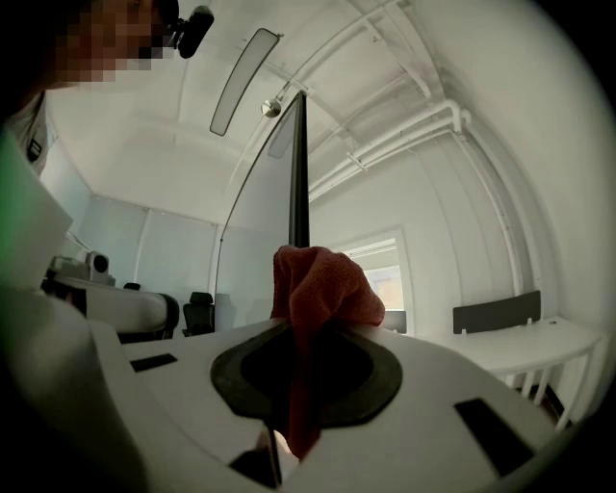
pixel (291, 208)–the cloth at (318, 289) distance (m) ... 0.10
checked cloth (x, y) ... Not visible.
